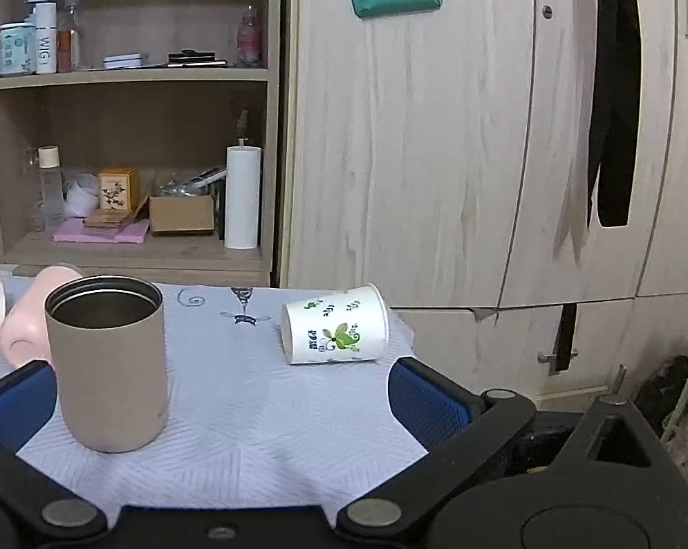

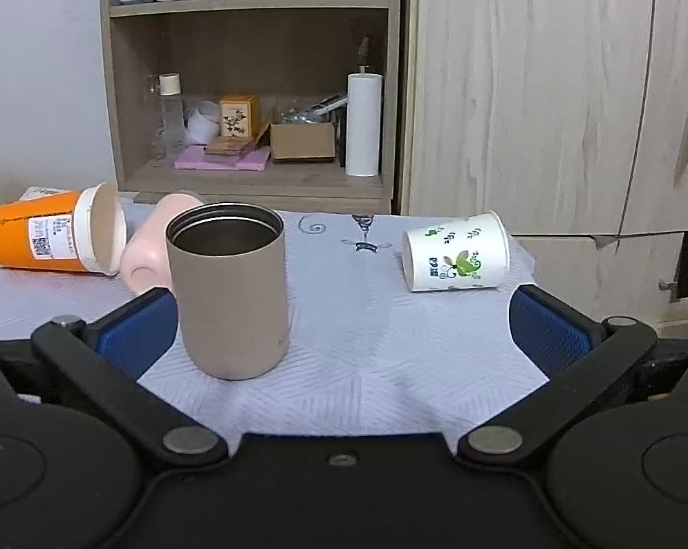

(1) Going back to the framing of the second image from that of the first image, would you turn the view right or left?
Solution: left
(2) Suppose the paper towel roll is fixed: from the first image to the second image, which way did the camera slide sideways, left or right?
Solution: left
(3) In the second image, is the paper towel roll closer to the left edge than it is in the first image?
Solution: no
